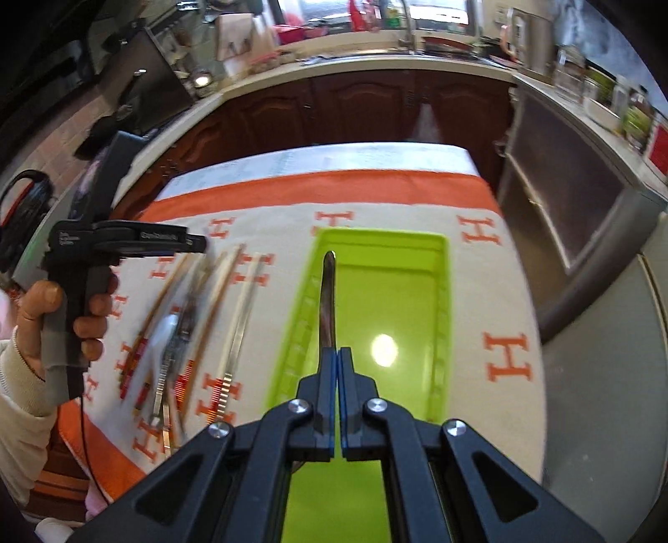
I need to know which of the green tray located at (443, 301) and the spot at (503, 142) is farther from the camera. spot at (503, 142)
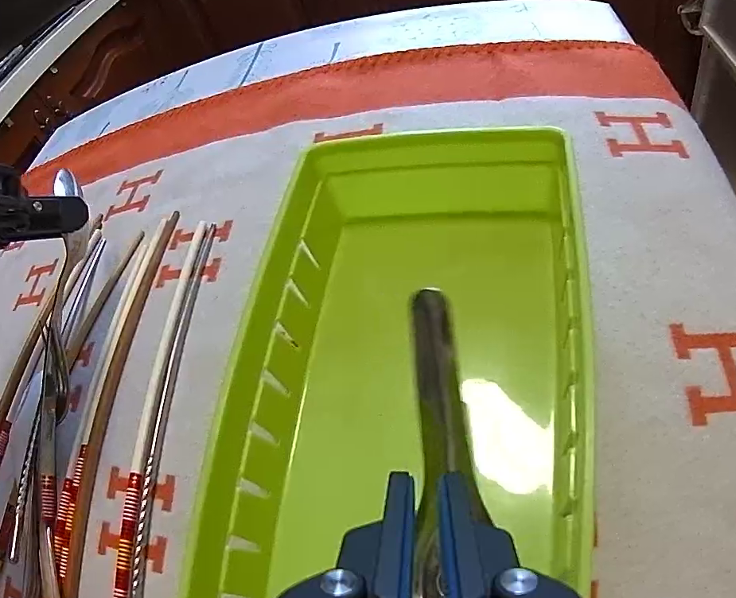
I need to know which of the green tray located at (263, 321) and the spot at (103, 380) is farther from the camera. spot at (103, 380)
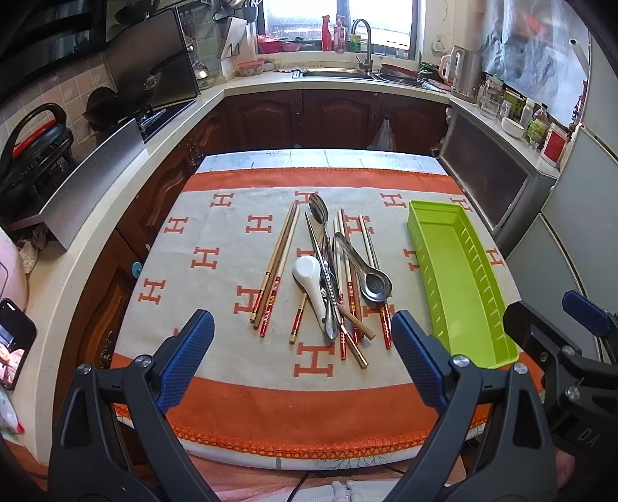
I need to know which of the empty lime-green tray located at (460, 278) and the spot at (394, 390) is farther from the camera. empty lime-green tray located at (460, 278)
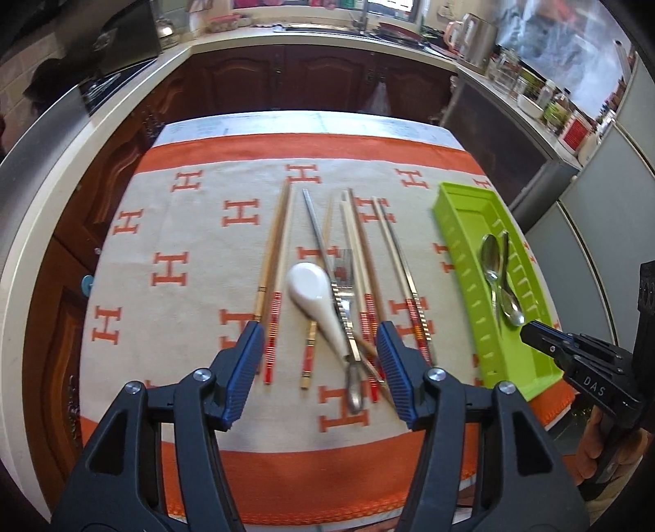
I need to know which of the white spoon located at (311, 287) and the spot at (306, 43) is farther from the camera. spot at (306, 43)
